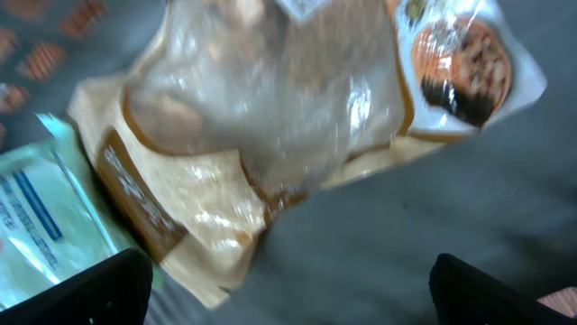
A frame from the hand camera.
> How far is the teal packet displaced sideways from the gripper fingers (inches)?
4.6 left
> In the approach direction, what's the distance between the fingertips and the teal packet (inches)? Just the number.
1.9
